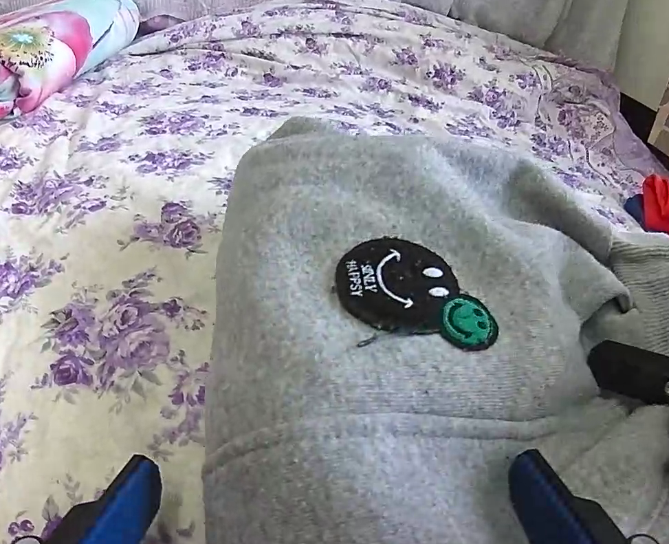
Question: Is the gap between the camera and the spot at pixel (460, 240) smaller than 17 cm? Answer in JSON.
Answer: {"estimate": true}

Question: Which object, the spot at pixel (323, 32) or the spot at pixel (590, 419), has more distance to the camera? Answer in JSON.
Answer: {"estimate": "spot at pixel (323, 32)"}

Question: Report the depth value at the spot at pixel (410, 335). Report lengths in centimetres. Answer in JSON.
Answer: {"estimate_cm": 11.3}

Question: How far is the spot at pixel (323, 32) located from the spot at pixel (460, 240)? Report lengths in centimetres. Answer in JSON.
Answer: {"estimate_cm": 62.1}

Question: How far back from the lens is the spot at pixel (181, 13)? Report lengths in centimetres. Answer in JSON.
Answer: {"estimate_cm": 66.1}

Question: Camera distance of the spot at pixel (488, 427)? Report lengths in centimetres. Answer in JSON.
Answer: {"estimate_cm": 10.2}

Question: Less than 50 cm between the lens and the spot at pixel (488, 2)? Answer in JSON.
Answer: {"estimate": false}

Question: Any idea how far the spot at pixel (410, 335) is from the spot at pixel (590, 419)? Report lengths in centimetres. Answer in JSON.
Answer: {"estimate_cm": 7.1}

